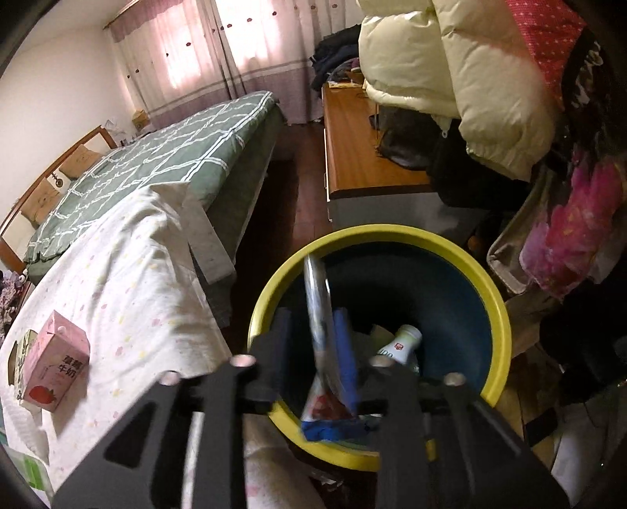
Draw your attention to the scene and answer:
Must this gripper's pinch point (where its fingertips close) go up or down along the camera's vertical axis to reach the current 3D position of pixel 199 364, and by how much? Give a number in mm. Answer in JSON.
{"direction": "down", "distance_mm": 44}

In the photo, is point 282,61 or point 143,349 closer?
point 143,349

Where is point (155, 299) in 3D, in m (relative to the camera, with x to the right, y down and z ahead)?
(-0.139, 0.039, 0.181)

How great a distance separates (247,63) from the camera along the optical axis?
200.3cm

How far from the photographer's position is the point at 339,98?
44.93 inches

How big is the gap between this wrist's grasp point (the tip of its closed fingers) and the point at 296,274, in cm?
11.8

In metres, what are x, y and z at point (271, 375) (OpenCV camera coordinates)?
(-0.014, 0.041, 0.075)

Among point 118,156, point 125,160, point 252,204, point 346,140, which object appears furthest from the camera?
point 118,156

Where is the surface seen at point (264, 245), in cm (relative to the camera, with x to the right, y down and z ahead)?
(-27.3, -6.7, 139.1)

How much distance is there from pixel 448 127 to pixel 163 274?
367 mm

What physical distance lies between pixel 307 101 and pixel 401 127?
91.41 inches

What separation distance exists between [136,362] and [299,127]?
9.493 feet

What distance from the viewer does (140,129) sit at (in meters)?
2.398

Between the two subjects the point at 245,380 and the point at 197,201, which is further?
the point at 197,201

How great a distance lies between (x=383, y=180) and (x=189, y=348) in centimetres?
51.8

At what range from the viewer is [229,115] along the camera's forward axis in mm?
1278

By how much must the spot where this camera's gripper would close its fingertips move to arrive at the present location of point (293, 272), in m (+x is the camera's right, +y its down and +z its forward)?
(-0.019, -0.020, 0.112)

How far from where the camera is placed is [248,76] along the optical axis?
211.0 cm

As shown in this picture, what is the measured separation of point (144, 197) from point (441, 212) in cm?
63.7

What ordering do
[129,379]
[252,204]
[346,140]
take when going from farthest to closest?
[252,204] > [346,140] > [129,379]

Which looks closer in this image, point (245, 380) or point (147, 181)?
point (245, 380)

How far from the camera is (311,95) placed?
7.328ft

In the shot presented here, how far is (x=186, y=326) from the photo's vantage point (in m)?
0.176

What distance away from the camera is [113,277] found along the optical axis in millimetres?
209

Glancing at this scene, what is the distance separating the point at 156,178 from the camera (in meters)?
0.846

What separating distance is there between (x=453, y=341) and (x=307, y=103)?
2.761m

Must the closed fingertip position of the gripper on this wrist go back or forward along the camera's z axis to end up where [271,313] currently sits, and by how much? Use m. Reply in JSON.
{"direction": "forward", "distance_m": 0.089}
